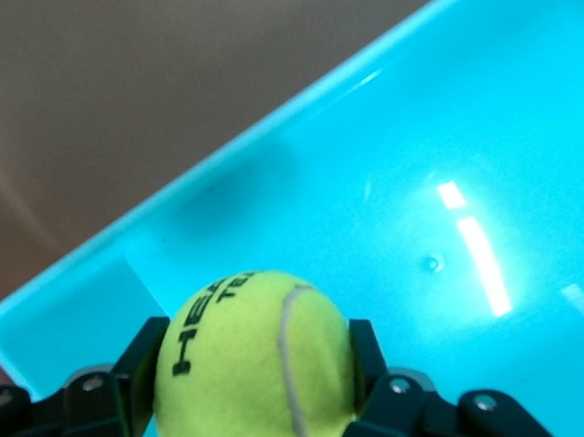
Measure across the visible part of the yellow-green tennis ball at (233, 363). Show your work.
Actual span ≈ 5.4 cm
Endpoints: (158, 363), (351, 363)
Span in the image = 351 − 158 = 193 px
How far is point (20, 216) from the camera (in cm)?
26.7
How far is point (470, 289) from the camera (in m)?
0.268
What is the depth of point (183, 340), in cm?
12.3
